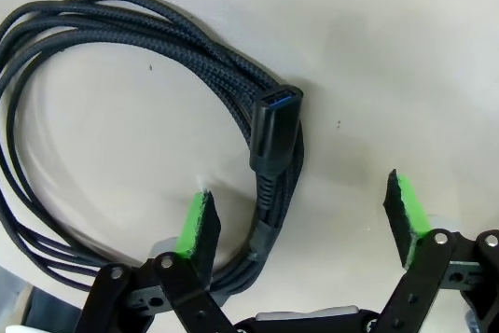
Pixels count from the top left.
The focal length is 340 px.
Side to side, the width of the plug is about 17 mm.
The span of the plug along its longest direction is 37 mm.
